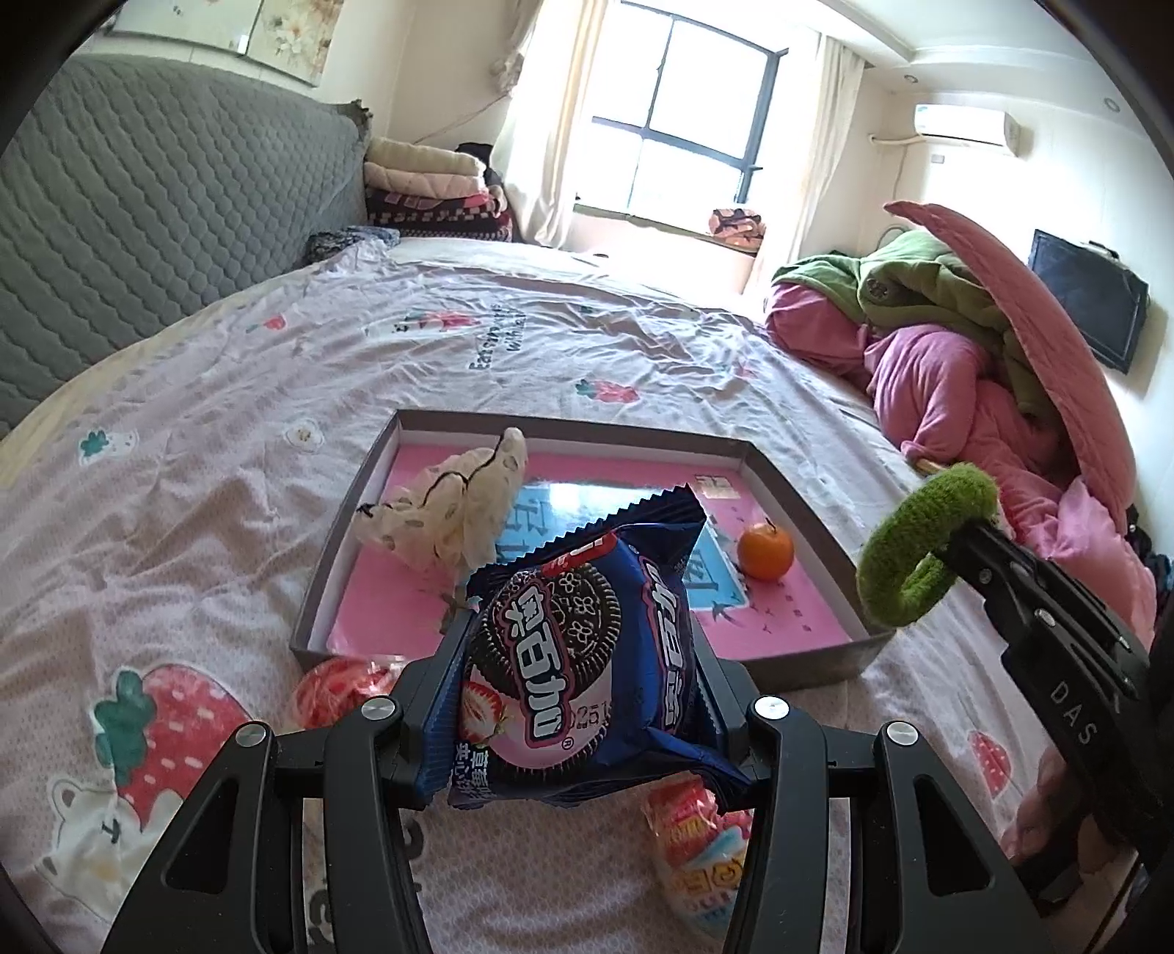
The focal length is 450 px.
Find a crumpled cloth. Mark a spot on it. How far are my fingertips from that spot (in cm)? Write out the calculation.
Where the fingertips would meet: pixel (579, 621), depth ~ 13.1 cm
Crumpled cloth: pixel (456, 514), depth ~ 21.7 cm
Ahead = object depth - fingertip depth = 21.7 - 13.1 = 8.6 cm
Right of the fingertips ~ -6.1 cm
Down from the fingertips ~ -2.9 cm
Total distance = sqrt(ahead**2 + right**2 + down**2) = sqrt(8.6**2 + (-6.1)**2 + (-2.9)**2) = 10.9 cm
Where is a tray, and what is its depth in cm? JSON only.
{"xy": [808, 665], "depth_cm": 19.5}
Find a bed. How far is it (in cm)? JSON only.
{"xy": [221, 412], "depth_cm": 30.6}
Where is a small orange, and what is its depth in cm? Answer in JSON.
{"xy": [765, 552], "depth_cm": 26.4}
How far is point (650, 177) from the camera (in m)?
2.798
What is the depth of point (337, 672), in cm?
13.0
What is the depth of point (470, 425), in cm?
34.3
